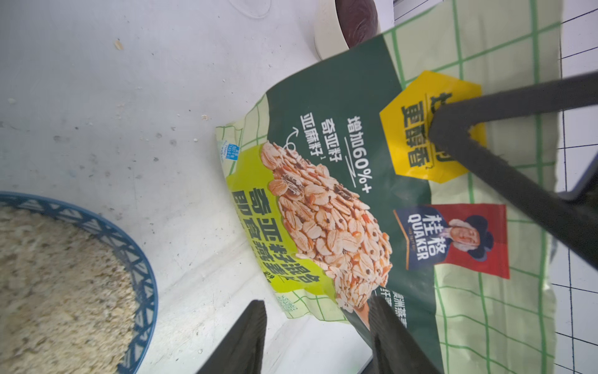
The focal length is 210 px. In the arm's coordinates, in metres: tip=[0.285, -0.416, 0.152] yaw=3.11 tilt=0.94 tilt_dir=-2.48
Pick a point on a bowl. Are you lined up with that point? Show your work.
Bowl: pixel (63, 211)
Spot straight below the gripper: (200, 256)
Offset right in the image ~ -0.078 m
Offset up in the image ~ 0.041 m
Image right, in the arm's axes = (cos(yaw), sin(yaw)) = (cos(3.11), sin(3.11)) = (-1.000, 0.032)
Image up, in the arm's axes = (-sin(yaw), cos(yaw)) = (-0.032, -1.000)
Move = offset right * image right + offset up * image up = -0.078 * (-1.000, 0.032) + 0.041 * (-0.032, -1.000) = (0.077, -0.043) m
Goal = tip + move = (0.285, -0.416) + (0.077, -0.043) = (0.362, -0.459) m
Distance to move = sqrt(0.077**2 + (-0.043)**2) = 0.088 m
Lined up (within 0.02 m)? 0.088 >= 0.02, so no
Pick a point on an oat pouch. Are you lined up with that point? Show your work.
Oat pouch: pixel (366, 216)
Spot straight below the gripper: (200, 256)
Offset right in the image ~ 0.031 m
Offset up in the image ~ 0.037 m
Image right, in the arm's axes = (cos(yaw), sin(yaw)) = (cos(3.11), sin(3.11)) = (-1.000, 0.032)
Image up, in the arm's axes = (-sin(yaw), cos(yaw)) = (-0.032, -1.000)
Move = offset right * image right + offset up * image up = 0.031 * (-1.000, 0.032) + 0.037 * (-0.032, -1.000) = (-0.032, -0.036) m
Goal = tip + move = (0.285, -0.416) + (-0.032, -0.036) = (0.253, -0.452) m
Distance to move = sqrt((-0.032)**2 + (-0.036)**2) = 0.048 m
Lined up (within 0.02 m)? 0.048 >= 0.02, so no
